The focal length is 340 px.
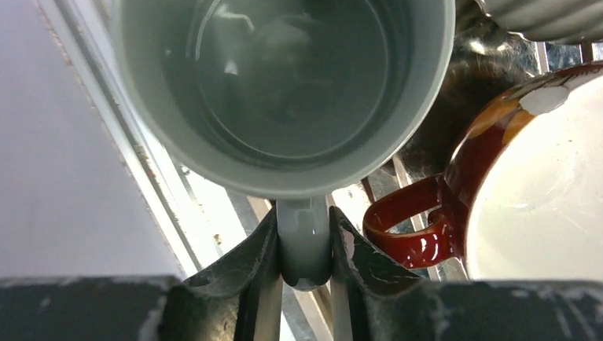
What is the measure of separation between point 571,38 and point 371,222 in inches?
4.08

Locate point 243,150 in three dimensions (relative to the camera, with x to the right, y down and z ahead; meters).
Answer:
(-0.022, -0.008, 0.131)

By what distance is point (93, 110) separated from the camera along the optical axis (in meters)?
0.245

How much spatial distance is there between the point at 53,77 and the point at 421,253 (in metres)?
0.242

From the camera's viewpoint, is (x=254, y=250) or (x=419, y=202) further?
(x=419, y=202)

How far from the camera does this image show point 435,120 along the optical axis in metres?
0.185

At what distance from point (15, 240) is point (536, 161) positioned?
26.3 centimetres

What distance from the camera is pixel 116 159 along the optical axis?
252 millimetres

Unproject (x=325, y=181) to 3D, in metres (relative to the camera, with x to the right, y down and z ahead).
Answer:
(0.007, 0.003, 0.094)

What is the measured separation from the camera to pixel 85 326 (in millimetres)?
32

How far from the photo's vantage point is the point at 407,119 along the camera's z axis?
0.311 feet

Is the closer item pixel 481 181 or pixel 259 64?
pixel 481 181

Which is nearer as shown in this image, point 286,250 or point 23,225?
point 286,250

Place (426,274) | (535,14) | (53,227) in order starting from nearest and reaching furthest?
1. (535,14)
2. (53,227)
3. (426,274)

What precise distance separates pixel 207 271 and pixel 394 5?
10.1 centimetres

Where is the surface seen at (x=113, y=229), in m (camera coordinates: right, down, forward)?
(-0.125, 0.039, 0.228)

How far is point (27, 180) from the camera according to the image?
181 mm

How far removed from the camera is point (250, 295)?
0.224 ft

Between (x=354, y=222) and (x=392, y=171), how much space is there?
0.128 ft

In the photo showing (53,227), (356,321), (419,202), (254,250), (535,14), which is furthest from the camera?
(53,227)

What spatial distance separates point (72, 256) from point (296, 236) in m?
0.152

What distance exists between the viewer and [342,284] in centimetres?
9.7

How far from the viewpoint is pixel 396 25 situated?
115mm
